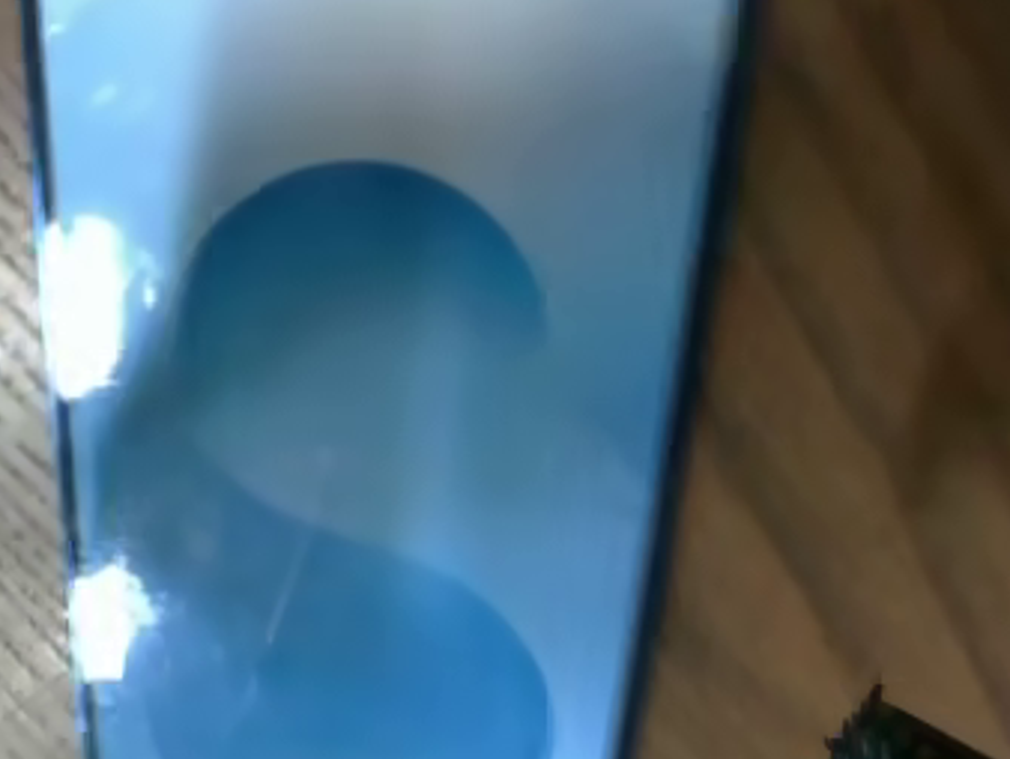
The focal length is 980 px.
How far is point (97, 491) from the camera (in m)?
0.121
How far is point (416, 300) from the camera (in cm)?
10.9
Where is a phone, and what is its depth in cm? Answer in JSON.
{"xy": [392, 82], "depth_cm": 10.1}
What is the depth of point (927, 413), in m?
0.120
